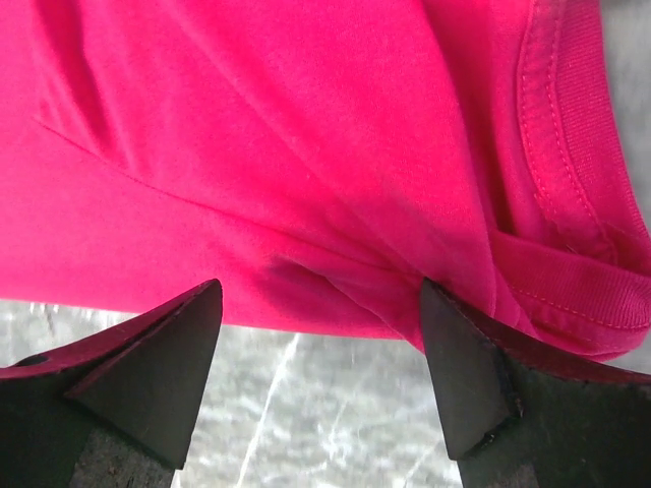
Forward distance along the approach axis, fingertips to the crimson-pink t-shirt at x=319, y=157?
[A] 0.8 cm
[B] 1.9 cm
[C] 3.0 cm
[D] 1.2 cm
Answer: C
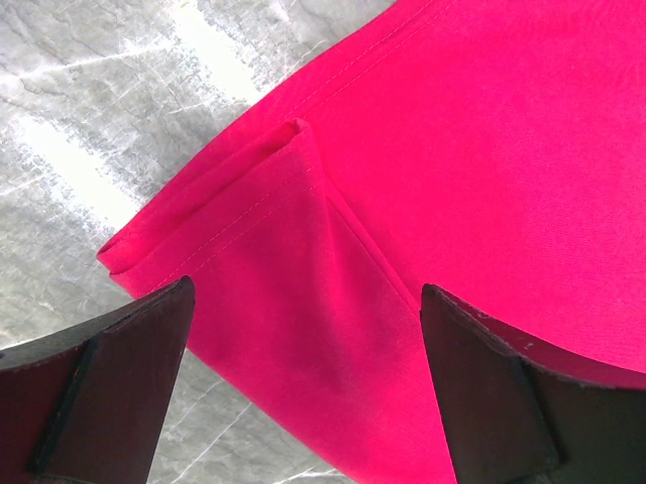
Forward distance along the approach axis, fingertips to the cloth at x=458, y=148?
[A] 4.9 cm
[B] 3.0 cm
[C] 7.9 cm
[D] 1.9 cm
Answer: C
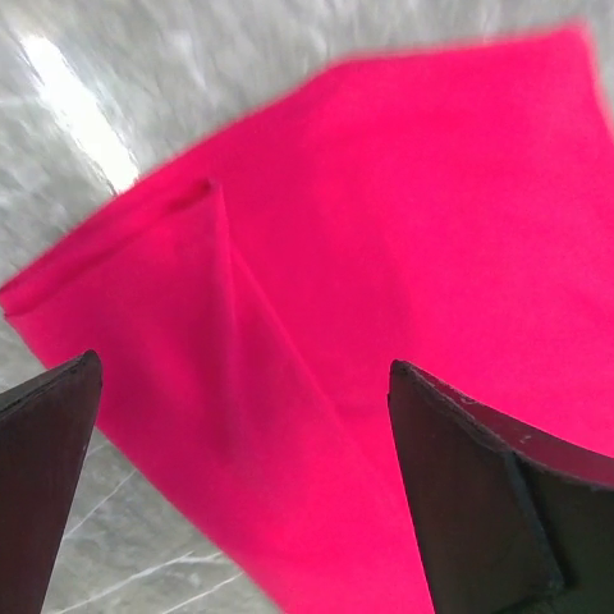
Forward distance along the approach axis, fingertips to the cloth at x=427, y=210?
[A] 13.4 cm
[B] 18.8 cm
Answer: A
